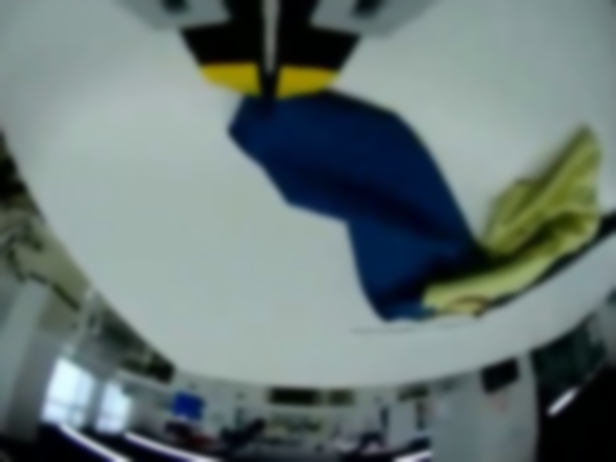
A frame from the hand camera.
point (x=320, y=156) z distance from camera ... 16 centimeters.
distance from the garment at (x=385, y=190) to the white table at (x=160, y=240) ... 22 centimeters.
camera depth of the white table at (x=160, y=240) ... 24 centimeters.
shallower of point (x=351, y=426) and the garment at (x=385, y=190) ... The garment at (x=385, y=190).
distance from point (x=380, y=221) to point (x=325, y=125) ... 8 centimeters.
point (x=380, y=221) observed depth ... 19 centimeters.
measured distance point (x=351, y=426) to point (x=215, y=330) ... 223 centimeters.
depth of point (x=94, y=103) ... 12 centimeters.
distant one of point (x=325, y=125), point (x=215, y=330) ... Point (x=215, y=330).
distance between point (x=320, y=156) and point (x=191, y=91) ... 9 centimeters.
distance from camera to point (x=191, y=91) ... 13 centimeters.
